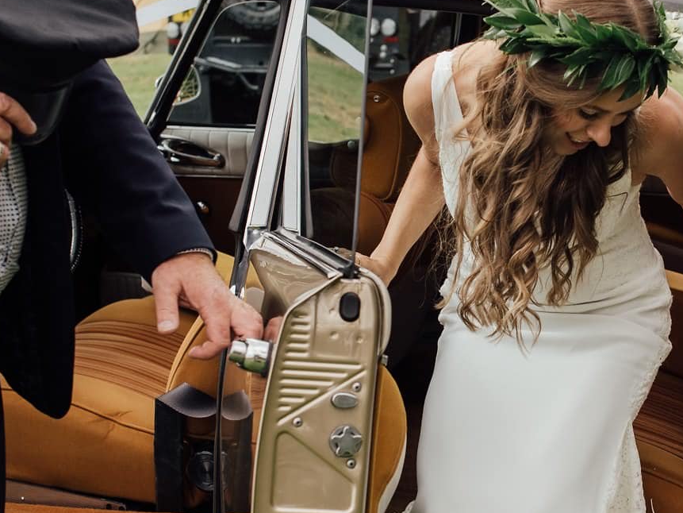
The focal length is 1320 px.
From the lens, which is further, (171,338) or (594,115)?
(171,338)

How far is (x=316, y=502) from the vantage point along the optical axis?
2.03 meters

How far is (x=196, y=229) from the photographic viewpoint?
2265 mm

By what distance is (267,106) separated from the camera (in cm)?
267

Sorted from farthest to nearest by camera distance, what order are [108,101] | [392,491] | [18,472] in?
[18,472] > [392,491] > [108,101]

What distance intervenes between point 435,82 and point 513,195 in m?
0.36

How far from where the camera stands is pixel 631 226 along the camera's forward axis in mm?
2820

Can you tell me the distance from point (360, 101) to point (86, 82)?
449 millimetres

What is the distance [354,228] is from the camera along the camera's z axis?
213 cm

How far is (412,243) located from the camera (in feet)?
9.90

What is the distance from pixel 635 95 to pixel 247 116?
2778 mm

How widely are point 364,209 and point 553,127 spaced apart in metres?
0.76

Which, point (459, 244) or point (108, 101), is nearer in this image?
point (108, 101)

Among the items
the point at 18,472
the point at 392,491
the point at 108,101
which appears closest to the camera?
the point at 108,101

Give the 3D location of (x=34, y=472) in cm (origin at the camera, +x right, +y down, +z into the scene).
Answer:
(-71, 50, 316)

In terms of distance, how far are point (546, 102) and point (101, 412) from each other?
1255 mm

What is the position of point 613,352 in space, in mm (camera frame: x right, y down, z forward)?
(577, 203, 2768)

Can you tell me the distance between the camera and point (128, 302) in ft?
12.0

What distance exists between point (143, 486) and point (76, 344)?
481mm

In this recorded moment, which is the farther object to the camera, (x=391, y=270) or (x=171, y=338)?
(x=171, y=338)

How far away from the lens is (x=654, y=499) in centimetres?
291

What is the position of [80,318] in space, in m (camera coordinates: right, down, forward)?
(-0.72, 0.17, 3.80)

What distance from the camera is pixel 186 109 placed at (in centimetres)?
454
